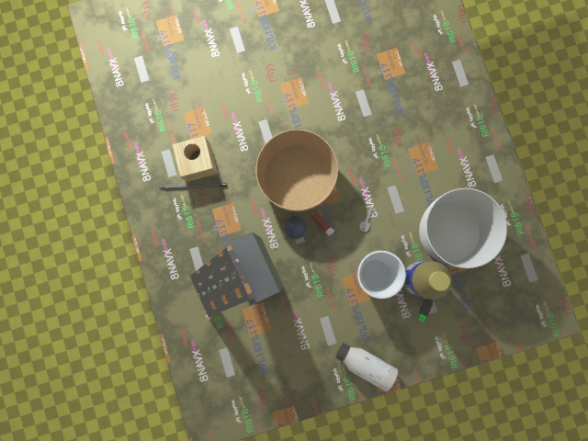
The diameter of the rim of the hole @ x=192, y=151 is 3.0 centimeters.
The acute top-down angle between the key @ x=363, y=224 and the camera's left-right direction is 67 degrees.
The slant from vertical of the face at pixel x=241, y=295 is 29 degrees.
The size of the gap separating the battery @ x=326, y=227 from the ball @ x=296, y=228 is 1.7 centimeters.
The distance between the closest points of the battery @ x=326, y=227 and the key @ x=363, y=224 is 4.8 centimeters.
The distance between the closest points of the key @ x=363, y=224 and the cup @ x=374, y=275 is 5.0 centimeters.
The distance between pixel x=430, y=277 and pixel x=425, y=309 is 14.8 centimeters.
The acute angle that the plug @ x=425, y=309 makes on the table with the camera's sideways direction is 66 degrees.
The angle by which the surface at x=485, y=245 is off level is 82 degrees.
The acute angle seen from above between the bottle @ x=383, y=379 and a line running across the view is 30 degrees.
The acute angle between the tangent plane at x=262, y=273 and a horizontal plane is 0 degrees.
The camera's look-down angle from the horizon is 85 degrees.
